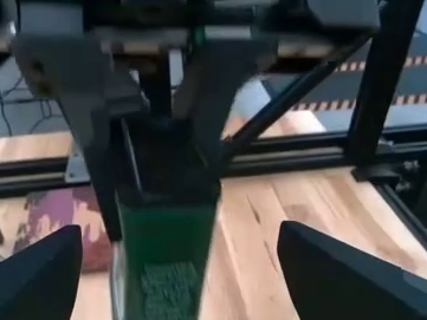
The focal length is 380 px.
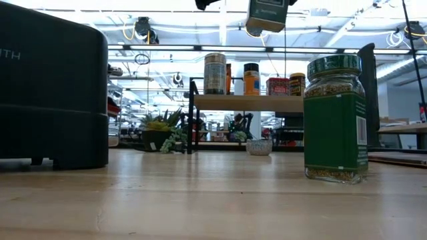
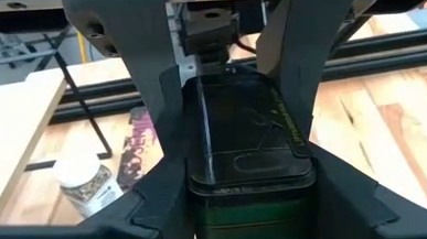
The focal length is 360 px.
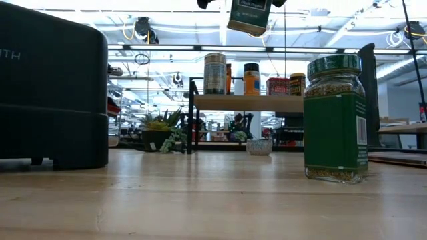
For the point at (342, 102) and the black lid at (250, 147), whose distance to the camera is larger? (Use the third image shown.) point at (342, 102)
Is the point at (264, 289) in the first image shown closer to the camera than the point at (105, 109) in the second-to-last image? Yes
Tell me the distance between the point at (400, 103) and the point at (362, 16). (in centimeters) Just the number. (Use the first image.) 243
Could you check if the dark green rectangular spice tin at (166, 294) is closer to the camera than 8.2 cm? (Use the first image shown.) No
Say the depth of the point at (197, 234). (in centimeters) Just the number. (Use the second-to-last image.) 9
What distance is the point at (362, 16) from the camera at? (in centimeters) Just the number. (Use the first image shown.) 15
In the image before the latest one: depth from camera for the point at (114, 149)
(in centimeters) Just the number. 53
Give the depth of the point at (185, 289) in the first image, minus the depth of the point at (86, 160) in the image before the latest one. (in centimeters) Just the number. -25
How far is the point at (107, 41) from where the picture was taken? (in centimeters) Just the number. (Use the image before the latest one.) 12
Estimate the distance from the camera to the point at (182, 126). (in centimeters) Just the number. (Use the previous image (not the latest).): 11
